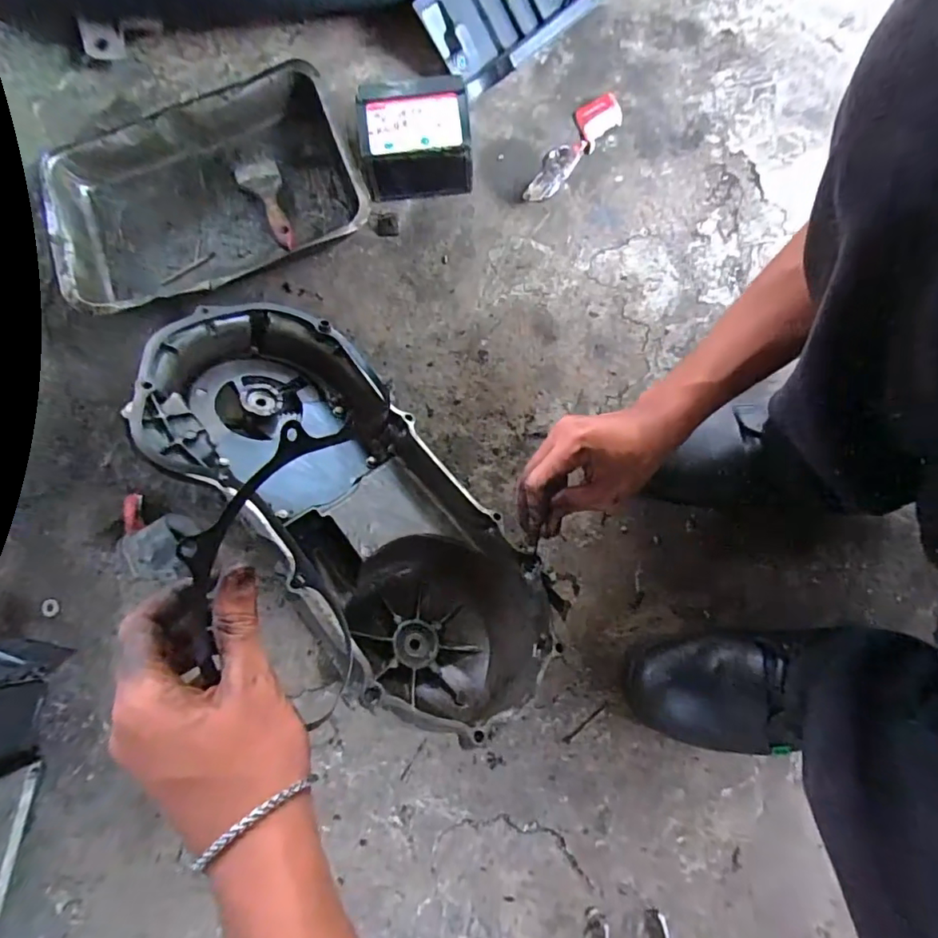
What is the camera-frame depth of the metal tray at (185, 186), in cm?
54.9
